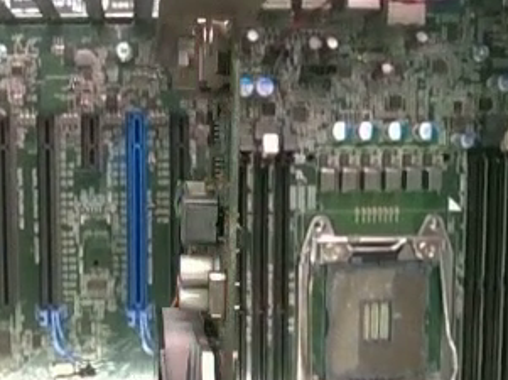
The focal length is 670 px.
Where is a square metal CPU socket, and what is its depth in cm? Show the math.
Pixel: (378, 299)
Endpoints: (328, 324), (424, 324)
Size in the image = 424 - 328 = 96 px
True size ~ 4.8 cm
Depth = focal length * true size / size in the image = 670 * 4.8 / 96 = 33.5 cm
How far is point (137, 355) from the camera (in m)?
0.319
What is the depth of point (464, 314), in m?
0.324
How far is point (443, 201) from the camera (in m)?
0.321
